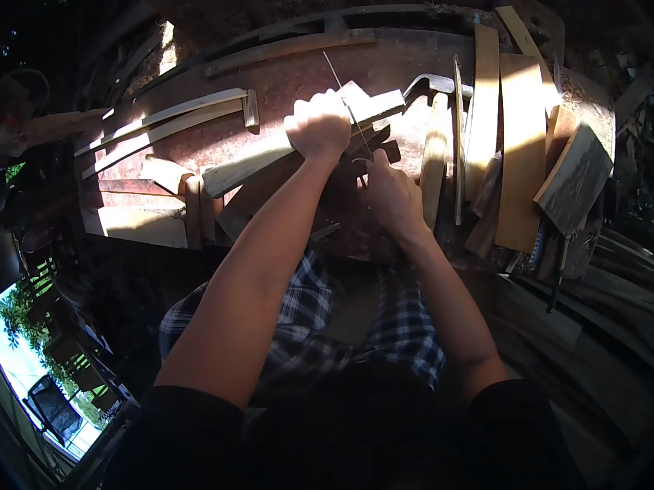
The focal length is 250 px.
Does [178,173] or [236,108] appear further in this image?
[178,173]

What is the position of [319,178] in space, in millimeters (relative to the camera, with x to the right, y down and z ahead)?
(-10, -84, 311)

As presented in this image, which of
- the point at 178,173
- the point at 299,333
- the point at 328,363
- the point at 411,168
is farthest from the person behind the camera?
the point at 178,173

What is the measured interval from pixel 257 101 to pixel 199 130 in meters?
0.18

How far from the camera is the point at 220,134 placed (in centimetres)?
50.7

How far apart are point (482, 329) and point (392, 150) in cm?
33.6

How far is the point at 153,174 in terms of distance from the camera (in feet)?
1.81

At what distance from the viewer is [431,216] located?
416 millimetres

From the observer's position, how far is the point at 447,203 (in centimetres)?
43.2

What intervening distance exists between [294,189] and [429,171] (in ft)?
0.81

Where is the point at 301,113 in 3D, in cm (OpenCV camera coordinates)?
(-3.9, -20.1, 34.7)

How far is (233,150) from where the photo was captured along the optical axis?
0.51 meters

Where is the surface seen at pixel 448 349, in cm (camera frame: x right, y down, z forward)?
(16.4, 14.0, 28.9)

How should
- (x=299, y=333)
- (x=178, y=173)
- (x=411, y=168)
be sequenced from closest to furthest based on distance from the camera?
(x=299, y=333), (x=411, y=168), (x=178, y=173)

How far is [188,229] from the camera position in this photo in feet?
1.85

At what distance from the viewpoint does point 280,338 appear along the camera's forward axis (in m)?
0.27

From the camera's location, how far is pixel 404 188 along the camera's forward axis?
321 millimetres

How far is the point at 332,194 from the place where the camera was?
1.634 feet

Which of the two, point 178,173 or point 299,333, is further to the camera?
point 178,173

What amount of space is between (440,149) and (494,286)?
3.348 feet

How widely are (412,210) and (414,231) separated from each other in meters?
0.03

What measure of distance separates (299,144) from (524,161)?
0.38m
